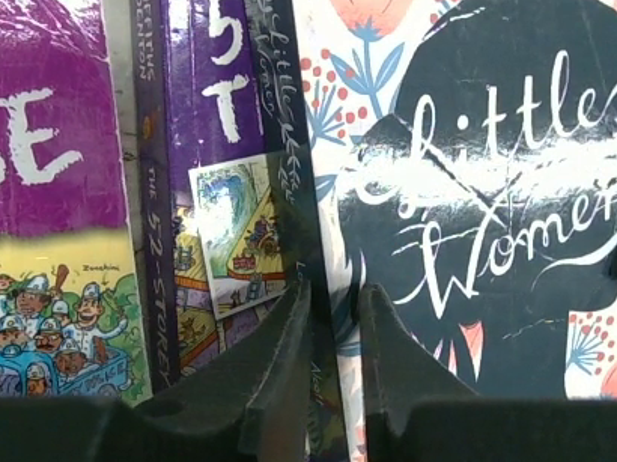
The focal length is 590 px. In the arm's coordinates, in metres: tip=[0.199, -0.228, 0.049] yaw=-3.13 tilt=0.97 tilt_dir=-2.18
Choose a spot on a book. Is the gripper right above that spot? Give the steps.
Book: at (8, 282)
Where the gripper would land: (336, 297)
Offset right in the image ≈ -0.070 m
Offset up in the image ≈ 0.013 m
Image right, in the arm's axes = (cos(yaw), sin(yaw)) = (cos(-3.13), sin(-3.13)) = (-1.000, -0.012)
Image up, in the arm's axes = (-sin(yaw), cos(yaw)) = (0.012, -1.000)
Move = offset right * image right + offset up * image up = -0.070 * (-1.000, -0.012) + 0.013 * (0.012, -1.000) = (0.070, -0.012) m
New position = tip + move = (0.199, -0.228) + (0.070, -0.012) = (0.269, -0.240) m
Length of the move = sqrt(0.070^2 + (-0.012)^2) = 0.071 m
Lined up (within 0.02 m)? 0.071 >= 0.02, so no
